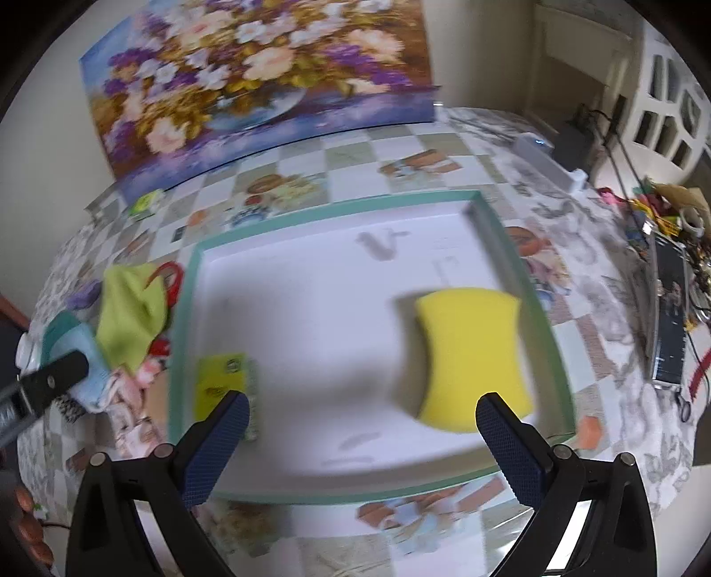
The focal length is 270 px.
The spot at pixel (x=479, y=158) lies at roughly 11.9 inches from the camera.
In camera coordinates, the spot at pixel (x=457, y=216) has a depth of 10.0 inches.
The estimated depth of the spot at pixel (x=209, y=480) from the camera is 2.6 inches.
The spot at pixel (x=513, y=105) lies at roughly 15.3 inches from the camera.
